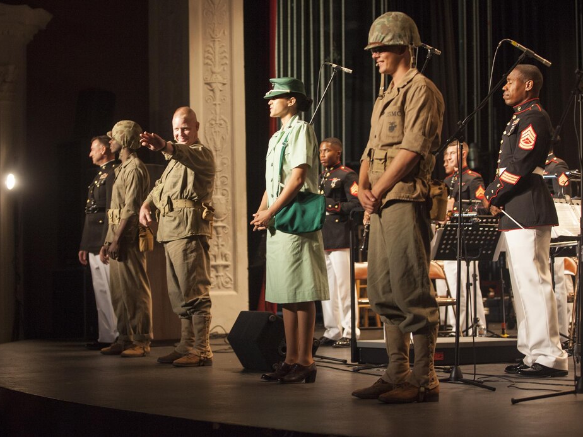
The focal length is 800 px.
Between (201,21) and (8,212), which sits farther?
(8,212)

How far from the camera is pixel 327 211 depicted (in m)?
6.90

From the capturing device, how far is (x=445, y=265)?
24.6 ft

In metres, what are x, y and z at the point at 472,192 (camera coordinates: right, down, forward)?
(1.67, -0.24, 7.36)

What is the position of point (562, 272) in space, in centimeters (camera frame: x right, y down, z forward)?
(233, 46, 688)

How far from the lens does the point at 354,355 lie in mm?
5143

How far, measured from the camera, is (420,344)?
3545 mm

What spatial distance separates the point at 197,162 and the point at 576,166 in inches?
232

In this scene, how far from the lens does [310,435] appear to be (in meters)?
2.88

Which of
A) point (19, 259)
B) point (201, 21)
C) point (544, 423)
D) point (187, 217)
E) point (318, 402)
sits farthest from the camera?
point (19, 259)

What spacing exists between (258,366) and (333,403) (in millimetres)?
1386

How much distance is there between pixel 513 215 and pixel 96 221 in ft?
12.0

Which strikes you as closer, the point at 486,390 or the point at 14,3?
the point at 486,390

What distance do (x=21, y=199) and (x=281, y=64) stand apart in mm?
3578

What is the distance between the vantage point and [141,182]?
6.03 metres

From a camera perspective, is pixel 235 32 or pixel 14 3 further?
pixel 14 3

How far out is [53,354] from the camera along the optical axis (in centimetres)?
632

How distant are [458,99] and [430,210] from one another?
5969 millimetres

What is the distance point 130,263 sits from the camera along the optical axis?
6070mm

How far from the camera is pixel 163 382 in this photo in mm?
4410

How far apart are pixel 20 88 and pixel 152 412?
749cm

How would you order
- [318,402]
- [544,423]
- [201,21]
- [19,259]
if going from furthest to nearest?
[19,259]
[201,21]
[318,402]
[544,423]

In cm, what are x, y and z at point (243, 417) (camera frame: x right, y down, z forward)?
(-19, 80, 322)
